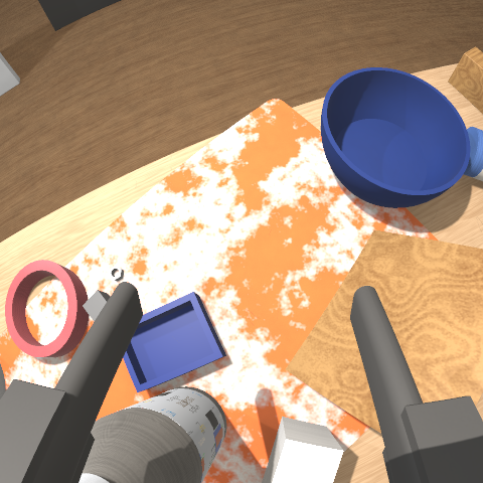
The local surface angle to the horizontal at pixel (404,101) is 75°.
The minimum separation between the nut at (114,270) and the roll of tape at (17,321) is 0.033m.
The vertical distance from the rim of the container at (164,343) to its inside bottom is 0.018m.
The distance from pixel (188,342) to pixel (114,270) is 0.103m.
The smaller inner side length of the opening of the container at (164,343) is 0.049m.
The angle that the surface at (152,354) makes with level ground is 0°.
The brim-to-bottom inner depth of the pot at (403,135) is 0.063m.
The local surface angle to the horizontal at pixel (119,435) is 60°.
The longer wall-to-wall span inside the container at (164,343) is 0.072m.
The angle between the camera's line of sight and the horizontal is 72°.
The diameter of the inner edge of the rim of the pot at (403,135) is 0.139m.
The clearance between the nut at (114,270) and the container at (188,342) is 0.047m.
